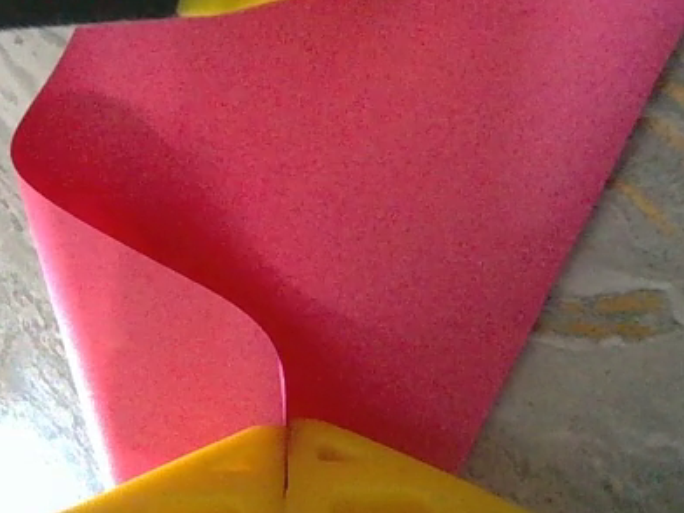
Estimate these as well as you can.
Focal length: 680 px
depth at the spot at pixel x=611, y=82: 3.0 inches
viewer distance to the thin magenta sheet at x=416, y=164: 3.5 inches
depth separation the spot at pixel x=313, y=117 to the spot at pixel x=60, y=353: 1.8 inches
